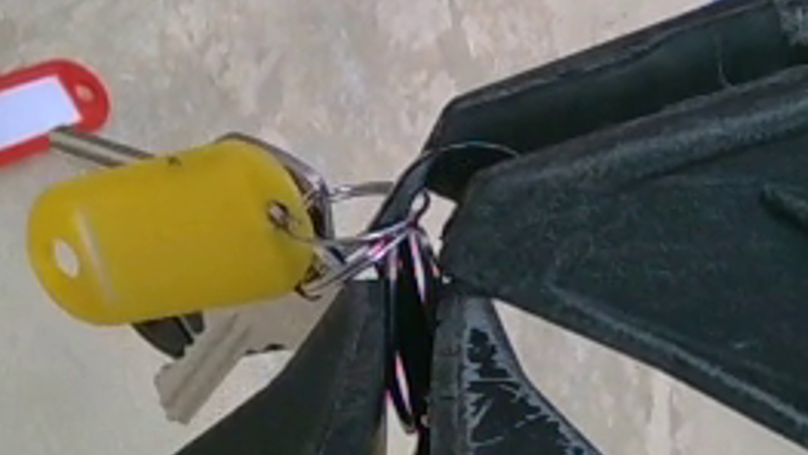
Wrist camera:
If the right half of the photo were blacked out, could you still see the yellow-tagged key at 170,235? yes
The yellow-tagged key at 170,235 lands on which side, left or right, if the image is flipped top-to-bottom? left
